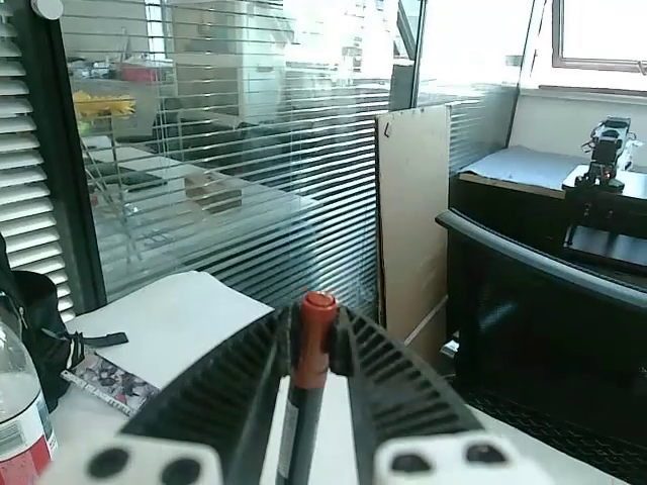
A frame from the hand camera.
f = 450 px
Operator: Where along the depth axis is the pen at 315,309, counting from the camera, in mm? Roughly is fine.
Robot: around 129 mm
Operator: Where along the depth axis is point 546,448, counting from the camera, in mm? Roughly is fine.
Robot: around 493 mm
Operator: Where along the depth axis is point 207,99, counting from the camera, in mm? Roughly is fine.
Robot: around 814 mm
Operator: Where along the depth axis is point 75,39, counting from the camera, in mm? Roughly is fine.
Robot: around 619 mm
